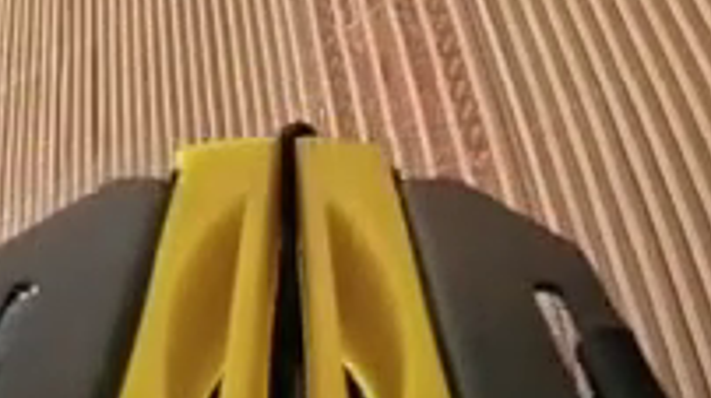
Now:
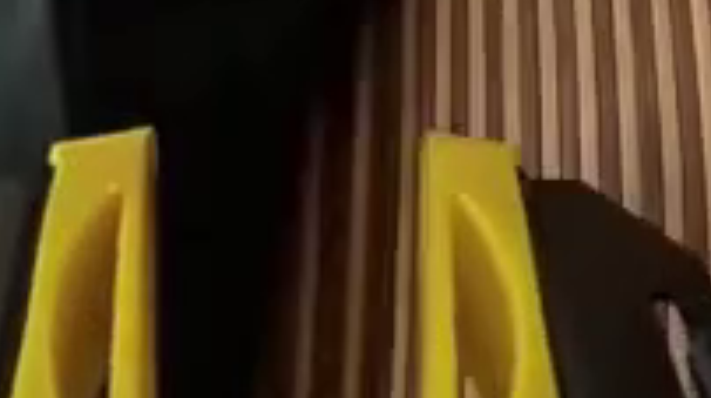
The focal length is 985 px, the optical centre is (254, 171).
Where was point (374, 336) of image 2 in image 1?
out of view
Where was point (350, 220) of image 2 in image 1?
out of view
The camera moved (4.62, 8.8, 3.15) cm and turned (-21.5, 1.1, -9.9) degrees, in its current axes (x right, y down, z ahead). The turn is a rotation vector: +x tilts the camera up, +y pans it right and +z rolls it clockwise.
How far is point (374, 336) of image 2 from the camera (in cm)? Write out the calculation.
Same point in image 1: out of view, so can't triangulate
Estimated depth ≈ 19.5 cm
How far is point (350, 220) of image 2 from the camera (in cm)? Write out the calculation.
Same point in image 1: out of view, so can't triangulate
Estimated depth ≈ 20.5 cm
